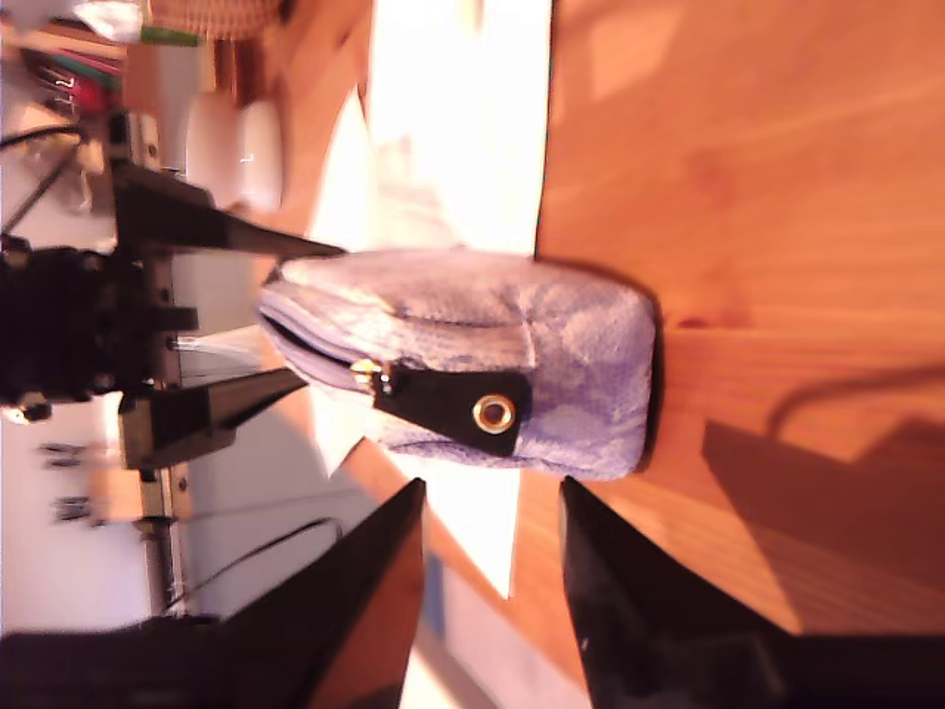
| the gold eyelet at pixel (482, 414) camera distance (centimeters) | 16.2 |
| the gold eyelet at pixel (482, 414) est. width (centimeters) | 1.0 |
